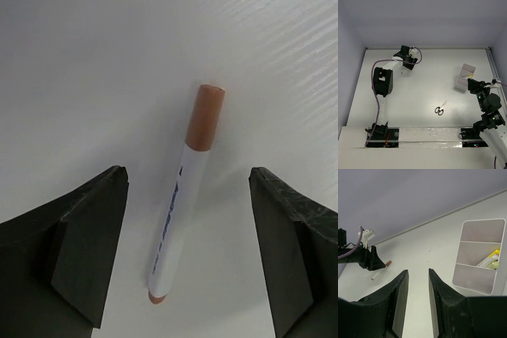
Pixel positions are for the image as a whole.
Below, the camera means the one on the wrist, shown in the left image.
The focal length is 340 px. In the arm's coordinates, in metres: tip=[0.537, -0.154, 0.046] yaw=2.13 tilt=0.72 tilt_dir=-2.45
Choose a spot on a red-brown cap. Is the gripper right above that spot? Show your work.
Red-brown cap: pixel (205, 119)
Going straight down, the gripper lands at: (192, 163)
Offset right in the image ≈ 0.007 m
Offset up in the image ≈ 0.023 m
Image right, in the arm's axes = (cos(yaw), sin(yaw)) = (cos(2.13), sin(2.13)) = (-0.531, 0.848)
Image up, in the arm's axes = (-sin(yaw), cos(yaw)) = (-0.848, -0.531)
Move = offset right × image right + offset up × image up = 0.007 × (-0.531, 0.848) + 0.023 × (-0.848, -0.531) = (-0.023, -0.006) m
Target = tip + move = (0.537, -0.154) + (-0.023, -0.006) = (0.514, -0.160) m
Length of the move = √((-0.023)² + (-0.006)²) = 0.024 m
Lined up (within 0.02 m)? 0.024 ≥ 0.02, so no
